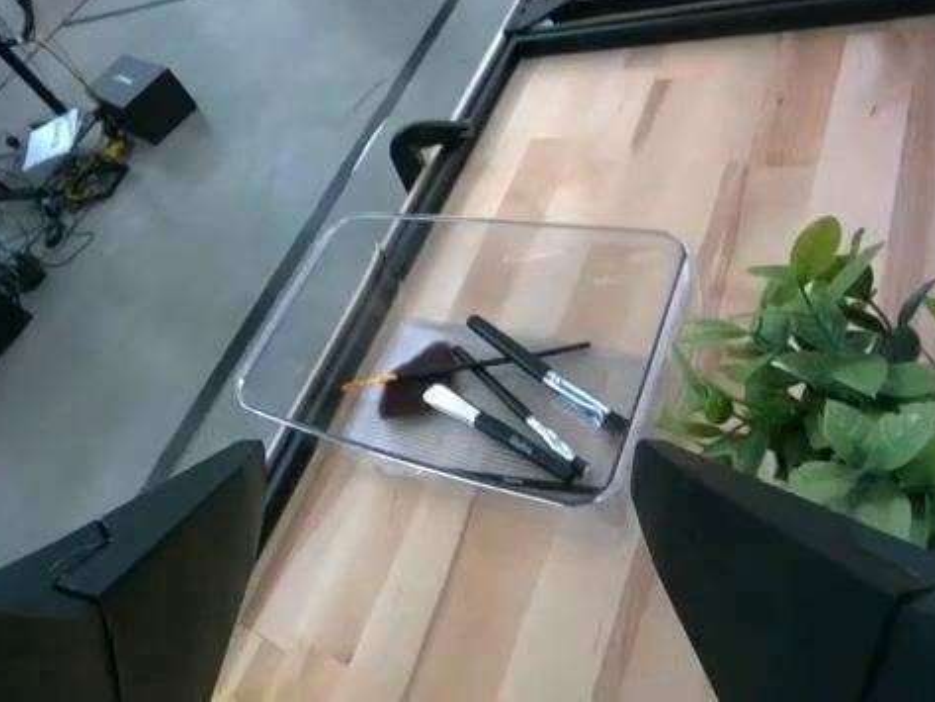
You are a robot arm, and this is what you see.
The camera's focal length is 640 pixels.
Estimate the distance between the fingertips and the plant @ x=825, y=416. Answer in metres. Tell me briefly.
Measured from the fingertips, the plant @ x=825, y=416 is 0.166 metres away.
